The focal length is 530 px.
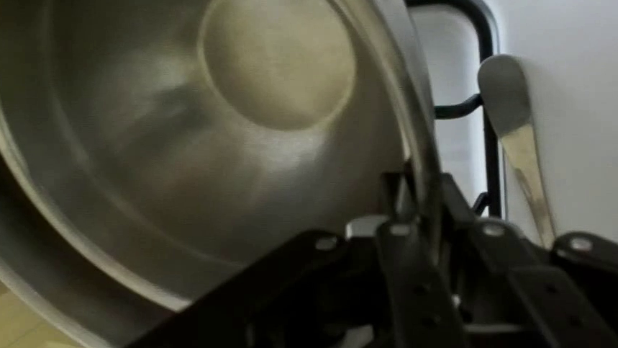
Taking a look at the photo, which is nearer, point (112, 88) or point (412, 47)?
point (412, 47)

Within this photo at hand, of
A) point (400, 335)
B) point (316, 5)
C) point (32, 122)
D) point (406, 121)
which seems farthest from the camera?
point (32, 122)

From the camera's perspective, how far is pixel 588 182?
26.3cm

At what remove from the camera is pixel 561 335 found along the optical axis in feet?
0.281

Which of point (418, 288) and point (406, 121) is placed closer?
point (418, 288)

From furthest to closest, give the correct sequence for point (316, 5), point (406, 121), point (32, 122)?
point (32, 122) → point (316, 5) → point (406, 121)

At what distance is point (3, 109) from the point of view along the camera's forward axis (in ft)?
0.681

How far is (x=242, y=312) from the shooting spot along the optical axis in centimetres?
9.8

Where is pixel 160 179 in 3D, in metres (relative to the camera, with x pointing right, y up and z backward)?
(-0.066, -0.002, -0.237)

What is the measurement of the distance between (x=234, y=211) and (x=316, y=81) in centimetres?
6.8

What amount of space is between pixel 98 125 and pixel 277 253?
14.6 centimetres

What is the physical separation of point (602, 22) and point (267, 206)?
0.172m

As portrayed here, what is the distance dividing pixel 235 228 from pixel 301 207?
0.103 ft

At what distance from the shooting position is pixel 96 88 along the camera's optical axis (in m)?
0.224

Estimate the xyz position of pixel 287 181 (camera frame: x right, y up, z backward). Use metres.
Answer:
(-0.009, -0.003, -0.230)

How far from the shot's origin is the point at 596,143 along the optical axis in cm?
25.5

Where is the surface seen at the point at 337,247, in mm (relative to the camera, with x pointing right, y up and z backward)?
(6, -17, -121)

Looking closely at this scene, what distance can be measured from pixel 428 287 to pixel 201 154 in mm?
159

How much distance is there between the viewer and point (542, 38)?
0.818 ft

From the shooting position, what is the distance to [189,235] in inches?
9.26

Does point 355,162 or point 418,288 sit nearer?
point 418,288

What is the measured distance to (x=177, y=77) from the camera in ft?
0.760

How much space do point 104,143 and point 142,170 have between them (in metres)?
0.020
